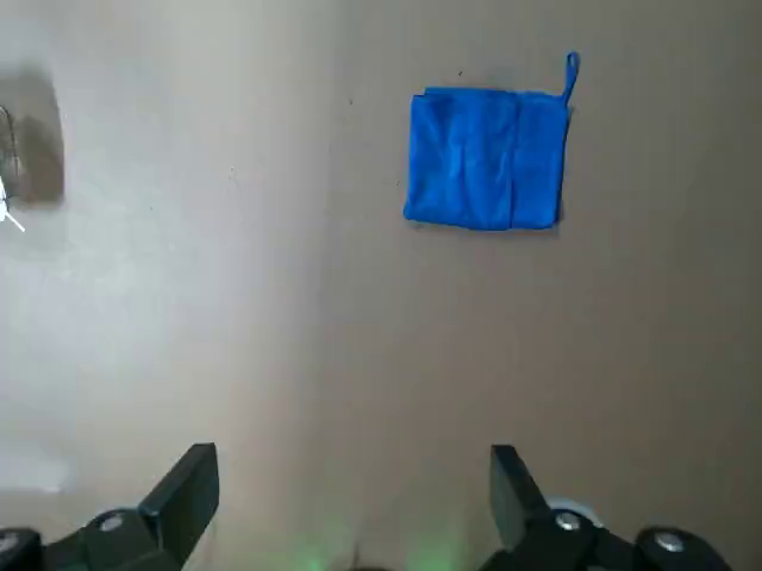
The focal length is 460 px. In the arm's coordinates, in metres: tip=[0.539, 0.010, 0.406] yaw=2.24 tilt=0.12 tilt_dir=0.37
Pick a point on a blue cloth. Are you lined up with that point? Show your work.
Blue cloth: at (485, 145)
Spot straight below the gripper: (388, 256)
Offset right in the image ≈ 0.106 m
Offset up in the image ≈ 0.124 m
Image right, in the arm's axes = (cos(yaw), sin(yaw)) = (cos(2.24), sin(2.24)) = (-0.620, 0.784)
Image up, in the arm's axes = (-sin(yaw), cos(yaw)) = (-0.784, -0.620)
Move = offset right * image right + offset up * image up = 0.106 * (-0.620, 0.784) + 0.124 * (-0.784, -0.620) = (-0.163, 0.006) m
New position = tip + move = (0.539, 0.010) + (-0.163, 0.006) = (0.376, 0.016) m
Distance to move = sqrt((-0.163)^2 + 0.006^2) = 0.163 m
Lined up (within 0.02 m)? 0.163 >= 0.02, so no
